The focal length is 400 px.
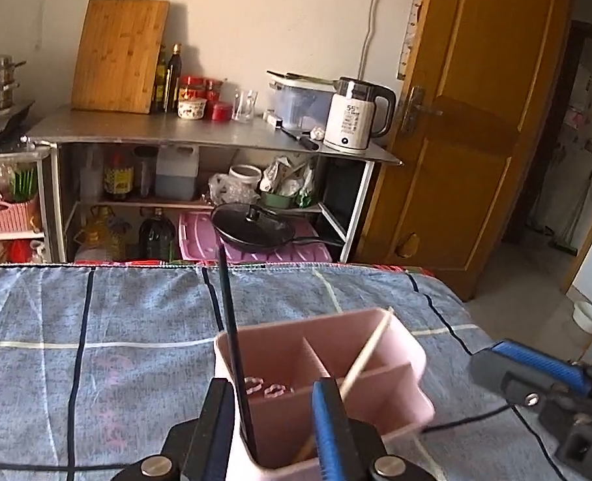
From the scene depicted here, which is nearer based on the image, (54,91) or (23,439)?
(23,439)

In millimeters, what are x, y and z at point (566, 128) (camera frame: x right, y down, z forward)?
(2357, -1043, 2836)

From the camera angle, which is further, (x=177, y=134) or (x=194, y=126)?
(x=194, y=126)

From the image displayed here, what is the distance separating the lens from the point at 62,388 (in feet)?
1.059

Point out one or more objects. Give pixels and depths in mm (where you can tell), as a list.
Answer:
- wooden door [477, 90]: 1398 mm
- metal shelf [210, 136]: 1194 mm
- black chopstick [233, 325]
- blue checked cloth [21, 390]: 305 mm
- kettle [356, 116]: 1222 mm
- wooden chopstick [366, 357]: 260 mm

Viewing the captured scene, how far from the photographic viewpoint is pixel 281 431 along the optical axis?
0.249 m

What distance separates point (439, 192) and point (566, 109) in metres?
2.183

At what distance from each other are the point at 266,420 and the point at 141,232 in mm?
1477

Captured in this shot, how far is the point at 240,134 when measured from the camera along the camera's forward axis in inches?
49.75

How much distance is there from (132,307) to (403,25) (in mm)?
1659

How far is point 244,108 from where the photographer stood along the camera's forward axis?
144.0 centimetres

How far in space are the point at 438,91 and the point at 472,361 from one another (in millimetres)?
1410

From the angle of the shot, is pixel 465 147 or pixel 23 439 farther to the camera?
pixel 465 147

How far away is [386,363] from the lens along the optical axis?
0.308m

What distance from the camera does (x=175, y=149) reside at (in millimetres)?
1418

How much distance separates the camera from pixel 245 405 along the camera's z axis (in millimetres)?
209

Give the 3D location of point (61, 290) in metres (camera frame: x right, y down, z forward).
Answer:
(-0.298, 0.057, 0.446)

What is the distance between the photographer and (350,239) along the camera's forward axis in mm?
1449
